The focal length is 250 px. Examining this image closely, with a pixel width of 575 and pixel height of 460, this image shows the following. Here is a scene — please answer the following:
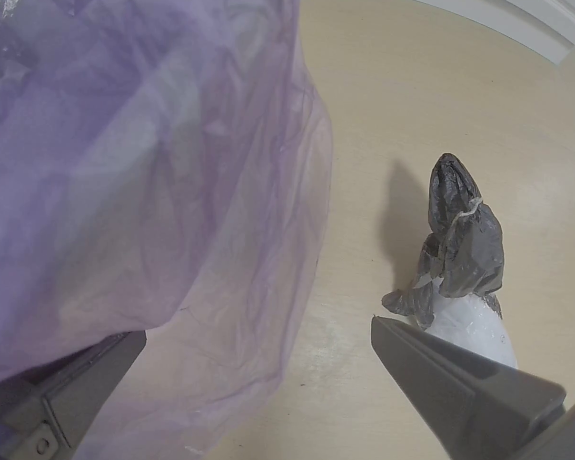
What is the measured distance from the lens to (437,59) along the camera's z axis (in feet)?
1.046

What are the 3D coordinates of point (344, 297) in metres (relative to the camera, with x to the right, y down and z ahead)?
(0.061, 0.072, 0.261)

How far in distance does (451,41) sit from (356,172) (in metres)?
0.346

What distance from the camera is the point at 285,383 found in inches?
9.59

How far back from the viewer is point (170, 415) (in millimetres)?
218

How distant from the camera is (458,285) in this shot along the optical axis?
0.158 metres

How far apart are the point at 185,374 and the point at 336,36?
0.502 metres

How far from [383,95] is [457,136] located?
118mm

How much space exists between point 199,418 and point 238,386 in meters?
0.060

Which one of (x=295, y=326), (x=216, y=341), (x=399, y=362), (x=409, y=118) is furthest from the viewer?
(x=409, y=118)

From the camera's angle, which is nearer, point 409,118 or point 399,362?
point 399,362

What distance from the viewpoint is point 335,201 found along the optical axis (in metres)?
0.277

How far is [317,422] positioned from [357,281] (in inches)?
6.36

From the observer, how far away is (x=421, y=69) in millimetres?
313

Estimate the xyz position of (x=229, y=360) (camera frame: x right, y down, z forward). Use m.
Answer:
(-0.054, 0.132, 0.231)

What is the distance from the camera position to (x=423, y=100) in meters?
0.303

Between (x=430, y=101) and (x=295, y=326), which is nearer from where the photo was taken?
(x=295, y=326)

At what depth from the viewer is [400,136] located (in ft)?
0.960

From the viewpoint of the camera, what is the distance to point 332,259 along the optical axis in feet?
0.877

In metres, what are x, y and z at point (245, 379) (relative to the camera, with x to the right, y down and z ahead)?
(-0.040, 0.159, 0.239)

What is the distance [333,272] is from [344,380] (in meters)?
0.118

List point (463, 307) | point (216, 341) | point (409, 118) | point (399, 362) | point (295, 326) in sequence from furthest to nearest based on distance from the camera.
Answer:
point (409, 118) → point (295, 326) → point (216, 341) → point (463, 307) → point (399, 362)
